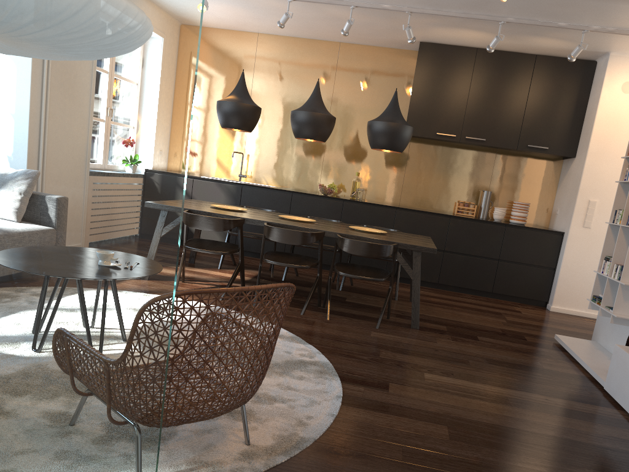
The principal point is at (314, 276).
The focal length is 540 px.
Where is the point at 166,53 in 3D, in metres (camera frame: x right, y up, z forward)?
(-0.24, 0.36, 0.88)

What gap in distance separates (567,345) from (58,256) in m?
4.32

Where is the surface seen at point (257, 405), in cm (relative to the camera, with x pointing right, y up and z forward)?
(-27, -61, 257)

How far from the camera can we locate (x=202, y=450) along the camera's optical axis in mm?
2102

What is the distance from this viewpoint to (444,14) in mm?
5120

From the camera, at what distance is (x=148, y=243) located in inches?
37.0

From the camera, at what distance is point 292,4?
560 centimetres

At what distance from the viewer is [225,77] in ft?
23.5

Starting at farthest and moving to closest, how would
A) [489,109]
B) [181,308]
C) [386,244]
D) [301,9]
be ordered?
[489,109]
[301,9]
[386,244]
[181,308]

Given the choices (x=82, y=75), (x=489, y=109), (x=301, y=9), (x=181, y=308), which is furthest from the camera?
(x=489, y=109)

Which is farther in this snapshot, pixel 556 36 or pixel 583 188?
pixel 583 188

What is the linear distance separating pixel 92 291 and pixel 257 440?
4.70 feet

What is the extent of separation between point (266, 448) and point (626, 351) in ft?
7.91

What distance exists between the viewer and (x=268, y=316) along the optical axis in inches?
76.7

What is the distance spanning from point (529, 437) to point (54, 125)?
8.32ft

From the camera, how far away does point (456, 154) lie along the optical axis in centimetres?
684

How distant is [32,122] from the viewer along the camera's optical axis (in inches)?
37.0

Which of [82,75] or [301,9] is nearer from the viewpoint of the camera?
[82,75]

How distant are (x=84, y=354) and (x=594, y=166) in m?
6.07

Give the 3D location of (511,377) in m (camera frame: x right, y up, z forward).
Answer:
(1.30, -0.66, 3.58)

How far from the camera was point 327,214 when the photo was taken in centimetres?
651

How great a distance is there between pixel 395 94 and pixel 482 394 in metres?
2.77

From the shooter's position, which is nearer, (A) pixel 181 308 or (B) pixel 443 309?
(A) pixel 181 308
